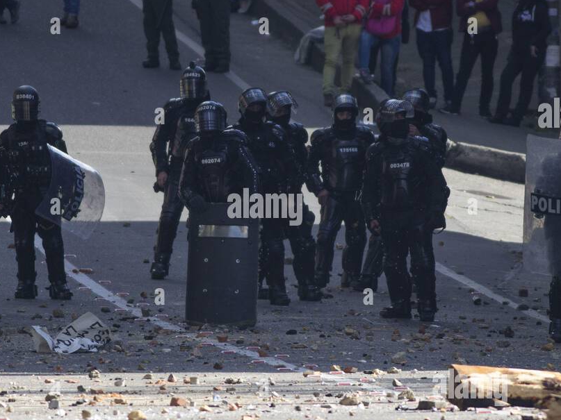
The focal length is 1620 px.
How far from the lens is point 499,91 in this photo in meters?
22.1

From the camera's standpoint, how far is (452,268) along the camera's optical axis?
49.5ft

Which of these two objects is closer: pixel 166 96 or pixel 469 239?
pixel 469 239

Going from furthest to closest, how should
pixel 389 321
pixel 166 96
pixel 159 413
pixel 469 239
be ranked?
1. pixel 166 96
2. pixel 469 239
3. pixel 389 321
4. pixel 159 413

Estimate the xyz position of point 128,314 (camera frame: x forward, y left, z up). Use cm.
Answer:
(1258, 118, -81)

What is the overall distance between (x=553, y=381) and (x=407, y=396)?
1017 millimetres

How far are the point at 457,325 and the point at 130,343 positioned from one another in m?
2.72

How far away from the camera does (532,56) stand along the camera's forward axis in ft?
67.5

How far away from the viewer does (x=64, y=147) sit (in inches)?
523

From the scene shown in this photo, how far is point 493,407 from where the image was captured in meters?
9.02

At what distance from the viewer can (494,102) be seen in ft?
73.6

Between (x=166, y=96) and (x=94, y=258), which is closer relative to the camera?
(x=94, y=258)

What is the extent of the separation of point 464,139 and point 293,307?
7.55 meters

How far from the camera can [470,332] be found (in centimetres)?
1234

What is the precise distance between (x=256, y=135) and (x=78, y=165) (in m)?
1.48

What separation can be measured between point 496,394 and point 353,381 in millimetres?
1478

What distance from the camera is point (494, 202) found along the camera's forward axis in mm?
18341

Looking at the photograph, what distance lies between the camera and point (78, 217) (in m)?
13.1

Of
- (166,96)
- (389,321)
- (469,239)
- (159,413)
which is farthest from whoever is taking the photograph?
(166,96)

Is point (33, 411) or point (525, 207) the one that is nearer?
point (33, 411)

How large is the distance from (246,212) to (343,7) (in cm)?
845

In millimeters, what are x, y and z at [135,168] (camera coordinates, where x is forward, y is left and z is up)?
(18294, 1632, 471)

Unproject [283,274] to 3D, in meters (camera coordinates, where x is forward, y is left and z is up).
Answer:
(13.37, -0.02, -0.53)
